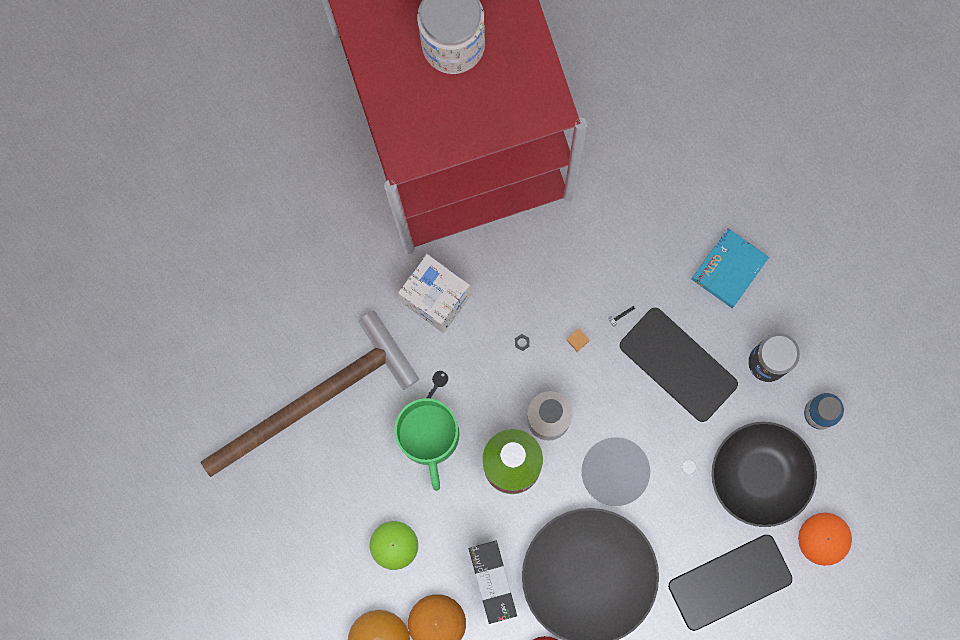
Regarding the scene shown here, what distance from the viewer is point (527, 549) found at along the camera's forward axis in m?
3.166

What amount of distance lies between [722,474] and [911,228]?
1.374 feet

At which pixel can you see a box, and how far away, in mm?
(435, 293), 3082 mm

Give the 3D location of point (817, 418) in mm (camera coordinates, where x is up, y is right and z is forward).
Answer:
(-128, 439, 3110)

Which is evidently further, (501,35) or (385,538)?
(385,538)

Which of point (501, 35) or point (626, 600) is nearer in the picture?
point (501, 35)

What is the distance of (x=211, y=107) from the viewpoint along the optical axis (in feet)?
10.604

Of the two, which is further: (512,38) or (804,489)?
(804,489)

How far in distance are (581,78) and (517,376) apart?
41.3 centimetres

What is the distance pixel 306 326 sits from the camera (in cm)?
320.0

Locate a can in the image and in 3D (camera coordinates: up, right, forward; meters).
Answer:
(774, 357), at (-0.048, 0.376, 3.054)

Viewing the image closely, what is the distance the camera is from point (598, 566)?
3158 millimetres

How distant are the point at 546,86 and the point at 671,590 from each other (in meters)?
0.789

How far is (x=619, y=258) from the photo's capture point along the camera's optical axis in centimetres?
320.5

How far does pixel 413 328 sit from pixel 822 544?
2.000 feet

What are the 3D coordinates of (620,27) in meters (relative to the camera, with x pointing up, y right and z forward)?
(0.396, 0.190, 3.238)

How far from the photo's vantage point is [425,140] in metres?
2.689

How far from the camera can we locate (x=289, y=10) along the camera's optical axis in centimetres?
324.5

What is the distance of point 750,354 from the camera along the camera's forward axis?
3.172 m
